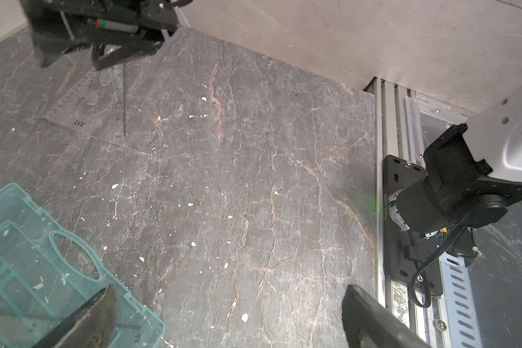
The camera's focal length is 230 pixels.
can u tell if the ruler at (84, 107) is left or right of gripper

left

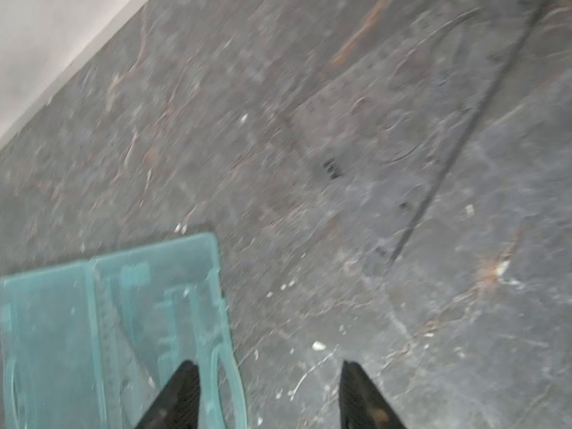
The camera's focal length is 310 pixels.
can u tell if the teal case at (50, 351) is left or right of gripper

left

